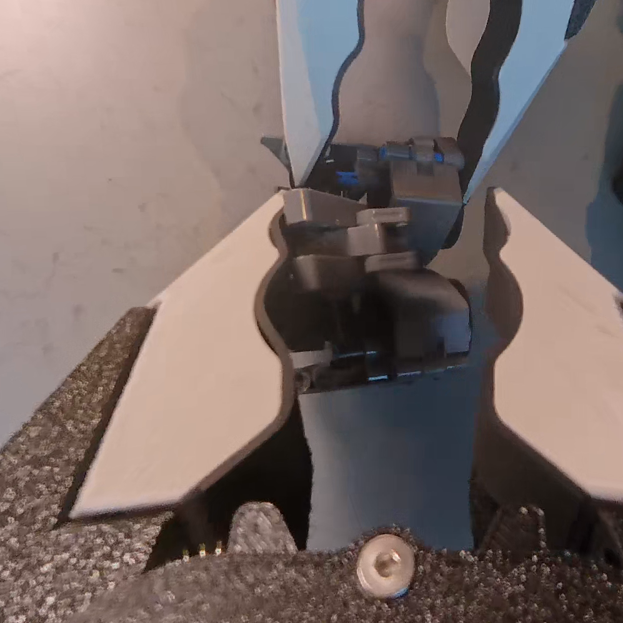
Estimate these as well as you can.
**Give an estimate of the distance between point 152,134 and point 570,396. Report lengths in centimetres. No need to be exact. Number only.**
18

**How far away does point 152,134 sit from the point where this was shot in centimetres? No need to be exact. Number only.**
20

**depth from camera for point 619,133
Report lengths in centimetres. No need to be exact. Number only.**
23

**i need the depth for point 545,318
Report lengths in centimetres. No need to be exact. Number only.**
8

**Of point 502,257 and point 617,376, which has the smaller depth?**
point 617,376

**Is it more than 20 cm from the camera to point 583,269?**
Nope

